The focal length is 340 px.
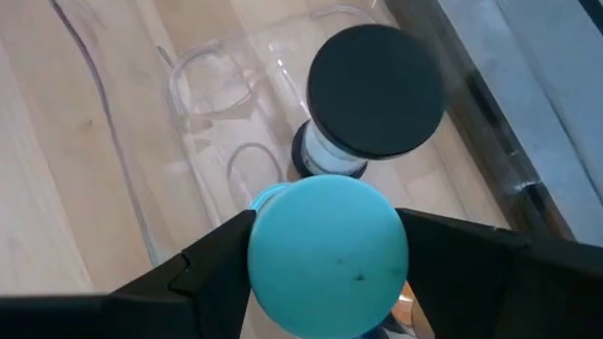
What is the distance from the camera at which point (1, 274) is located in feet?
0.61

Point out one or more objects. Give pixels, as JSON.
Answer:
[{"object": "clear tray", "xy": [210, 80]}]

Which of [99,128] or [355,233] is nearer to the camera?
[355,233]

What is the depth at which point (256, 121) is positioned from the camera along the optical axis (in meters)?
0.21

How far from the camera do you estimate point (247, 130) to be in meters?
0.21

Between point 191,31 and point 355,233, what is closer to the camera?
point 355,233

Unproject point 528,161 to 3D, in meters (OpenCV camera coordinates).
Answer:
(0.144, -0.005, 0.216)

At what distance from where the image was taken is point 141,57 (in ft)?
0.70

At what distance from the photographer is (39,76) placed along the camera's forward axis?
0.20 m

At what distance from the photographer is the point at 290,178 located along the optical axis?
0.683 feet

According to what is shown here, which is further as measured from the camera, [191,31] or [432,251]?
[191,31]

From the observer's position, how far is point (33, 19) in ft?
0.69

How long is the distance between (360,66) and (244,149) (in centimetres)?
11.3

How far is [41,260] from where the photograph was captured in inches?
7.40

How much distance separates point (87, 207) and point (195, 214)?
6.3 centimetres

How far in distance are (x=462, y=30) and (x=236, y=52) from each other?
0.15m

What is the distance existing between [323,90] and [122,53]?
0.544 feet

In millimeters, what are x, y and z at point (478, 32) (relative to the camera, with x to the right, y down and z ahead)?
(118, -91, 226)
